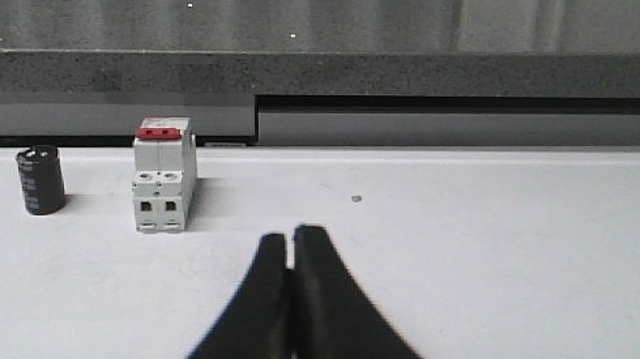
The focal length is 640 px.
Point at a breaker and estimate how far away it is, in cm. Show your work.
Position in the image: (162, 174)
Edges: (164, 118), (164, 230)
Span in pixels = 230 - 118 = 112 px
Physical span ≈ 8.3 cm
Depth = focal length · physical span / span in pixels = 640 · 8.3 / 112 = 47.4 cm
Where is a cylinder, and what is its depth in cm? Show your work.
Position in the image: (41, 179)
Edges: (35, 146), (47, 214)
Span in pixels = √((47 - 35)² + (214 - 146)²) = 69 px
Physical span ≈ 5.3 cm
Depth = focal length · physical span / span in pixels = 640 · 5.3 / 69 = 49.2 cm
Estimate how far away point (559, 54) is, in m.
0.541
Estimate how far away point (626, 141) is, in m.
0.593
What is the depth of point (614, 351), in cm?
36.5
